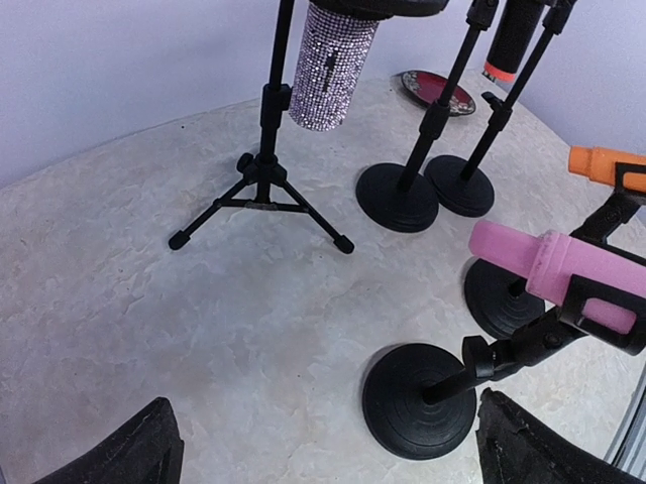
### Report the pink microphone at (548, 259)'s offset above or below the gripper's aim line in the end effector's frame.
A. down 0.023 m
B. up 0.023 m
B

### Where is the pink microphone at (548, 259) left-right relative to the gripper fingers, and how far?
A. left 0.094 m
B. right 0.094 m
B

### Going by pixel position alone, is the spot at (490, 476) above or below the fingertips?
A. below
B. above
A

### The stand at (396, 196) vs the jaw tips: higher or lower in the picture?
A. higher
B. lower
A

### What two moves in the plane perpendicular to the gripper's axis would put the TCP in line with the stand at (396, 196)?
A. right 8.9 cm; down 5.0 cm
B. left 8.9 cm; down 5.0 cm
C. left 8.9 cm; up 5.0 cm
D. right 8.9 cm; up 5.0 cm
A

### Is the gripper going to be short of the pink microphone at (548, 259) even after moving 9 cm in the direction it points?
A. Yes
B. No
B

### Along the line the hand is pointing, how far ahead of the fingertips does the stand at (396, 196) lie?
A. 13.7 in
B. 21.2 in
A

